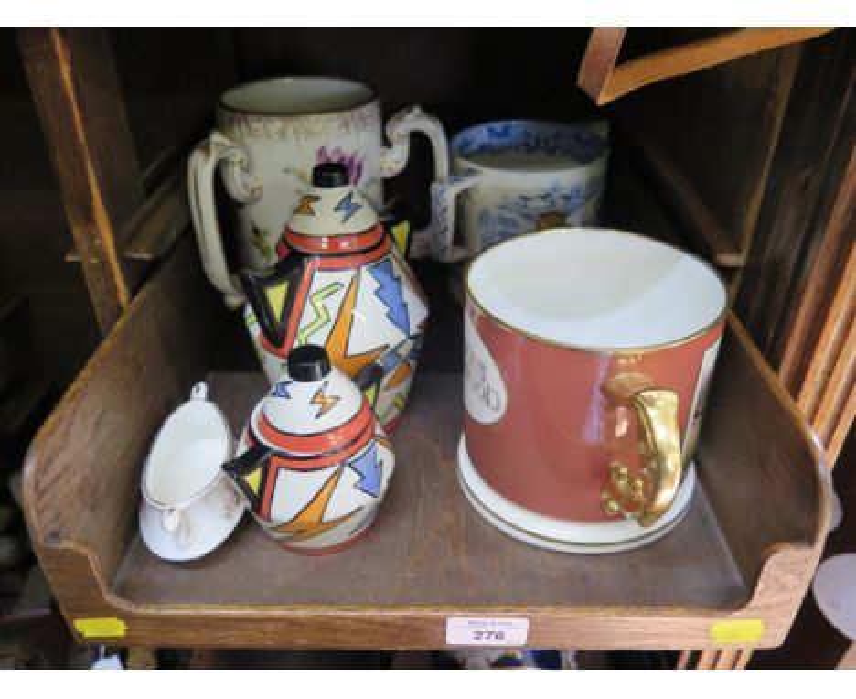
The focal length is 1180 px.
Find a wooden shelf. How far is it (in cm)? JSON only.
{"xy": [414, 524], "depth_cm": 64.1}
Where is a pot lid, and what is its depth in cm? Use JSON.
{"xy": [311, 407], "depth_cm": 58.2}
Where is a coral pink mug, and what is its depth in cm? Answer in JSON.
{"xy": [588, 387], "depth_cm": 56.6}
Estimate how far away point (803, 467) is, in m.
0.55
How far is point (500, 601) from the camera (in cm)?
59.5
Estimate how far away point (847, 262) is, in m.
0.56
